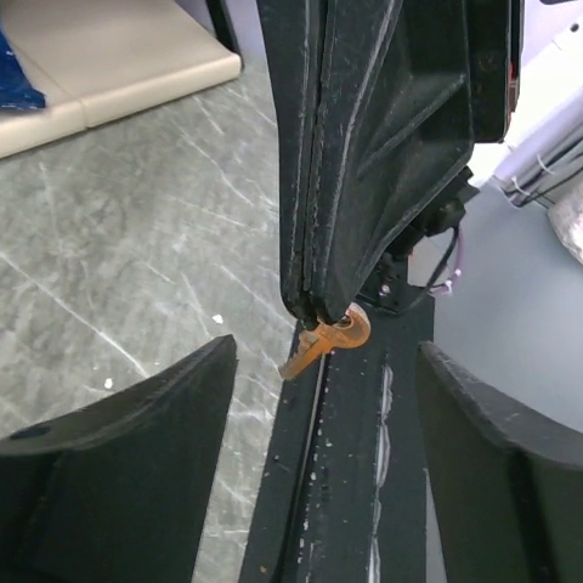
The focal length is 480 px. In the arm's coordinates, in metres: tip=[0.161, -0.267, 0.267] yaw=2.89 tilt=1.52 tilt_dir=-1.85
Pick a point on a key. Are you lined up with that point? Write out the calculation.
Key: pixel (351, 330)
Going straight down, the gripper lands at: (168, 509)
Error right in the picture ~ -0.002 m
Error up in the picture ~ -0.006 m (measured parallel to the ground, though from here the point appears above the landing spot)
Picture right, in the arm's axes = (cos(yaw), sin(yaw)) = (cos(2.89), sin(2.89)) = (-0.969, 0.249)
Picture up, in the arm's axes = (-sin(yaw), cos(yaw)) = (-0.249, -0.969)
Move = error right * picture right + error up * picture up = -0.002 * (-0.969, 0.249) + (-0.006) * (-0.249, -0.969) = (0.003, 0.005) m
Goal = tip + move = (0.161, -0.267) + (0.003, 0.005) = (0.164, -0.262) m
Length of the move = sqrt(0.003**2 + 0.005**2) = 0.006 m
Lined up (within 0.02 m)? 0.006 < 0.02, so yes
